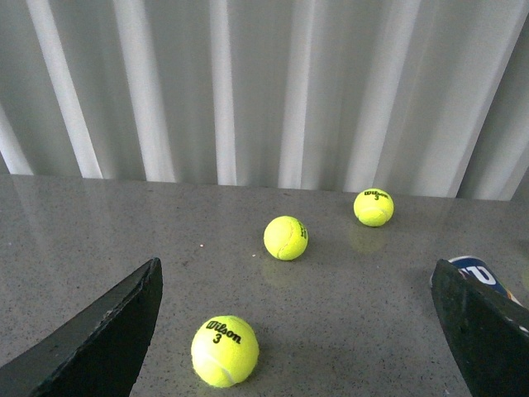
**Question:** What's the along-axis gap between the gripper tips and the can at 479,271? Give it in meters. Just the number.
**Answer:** 0.23

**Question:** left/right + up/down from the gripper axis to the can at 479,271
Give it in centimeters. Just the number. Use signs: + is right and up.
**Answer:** 26, -20

